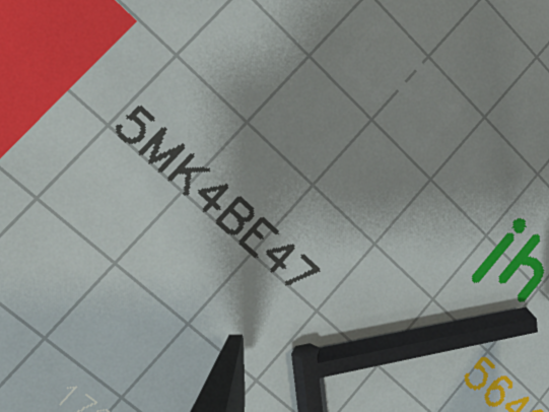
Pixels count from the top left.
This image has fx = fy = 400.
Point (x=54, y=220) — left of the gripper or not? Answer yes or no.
Yes.
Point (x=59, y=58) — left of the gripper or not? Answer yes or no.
Yes.
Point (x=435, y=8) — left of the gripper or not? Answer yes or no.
No.
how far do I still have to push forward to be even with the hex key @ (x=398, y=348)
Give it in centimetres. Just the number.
1.5
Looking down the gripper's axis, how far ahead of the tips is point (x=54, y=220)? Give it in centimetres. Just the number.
0.8
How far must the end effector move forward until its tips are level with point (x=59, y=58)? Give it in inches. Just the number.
0.5
